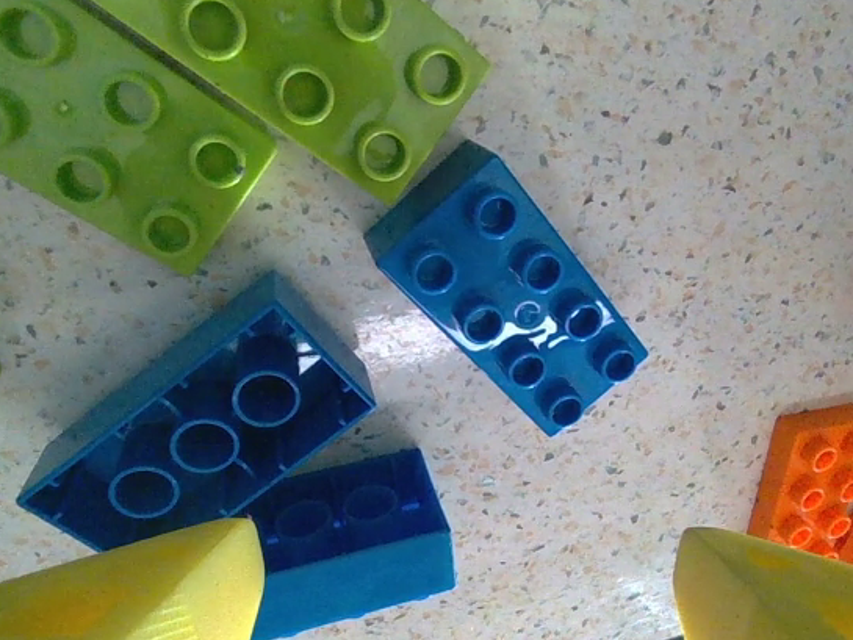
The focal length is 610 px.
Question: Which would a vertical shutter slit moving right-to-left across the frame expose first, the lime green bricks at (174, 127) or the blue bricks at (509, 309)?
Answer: the blue bricks

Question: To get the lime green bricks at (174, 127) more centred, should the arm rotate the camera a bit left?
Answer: yes

